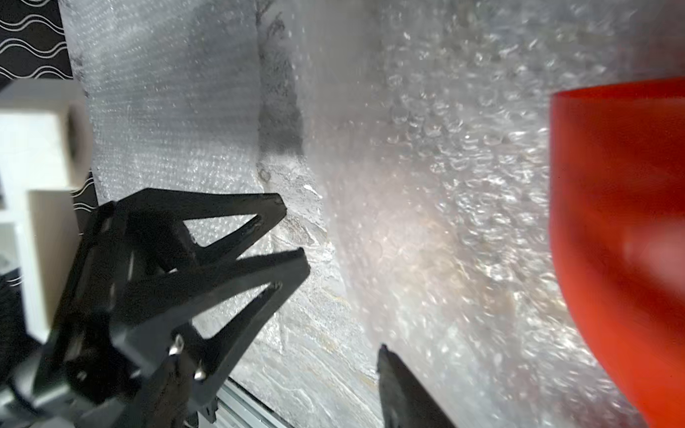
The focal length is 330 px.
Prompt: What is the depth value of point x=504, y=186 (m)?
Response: 0.187

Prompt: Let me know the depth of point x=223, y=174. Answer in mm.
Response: 320

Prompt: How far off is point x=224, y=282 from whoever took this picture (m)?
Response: 0.130

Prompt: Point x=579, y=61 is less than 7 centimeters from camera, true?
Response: No.

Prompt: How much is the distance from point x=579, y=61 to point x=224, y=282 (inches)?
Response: 6.8

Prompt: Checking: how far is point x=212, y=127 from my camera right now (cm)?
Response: 31.0

